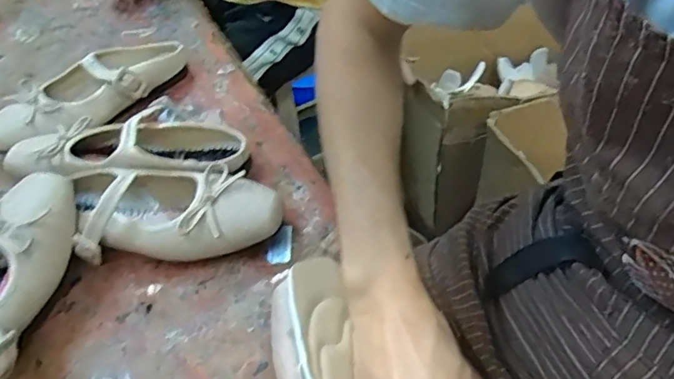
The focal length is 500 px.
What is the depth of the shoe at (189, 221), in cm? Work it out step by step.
Opposite edges: (77, 217), (282, 210)
Physical span parallel to the image plane: about 18.2 cm
Span in pixels = sqrt((282 - 77)^2 + (217 - 210)^2) = 205 px
Depth = focal length * physical span / span in pixels = 500 * 18.2 / 205 = 44.4 cm
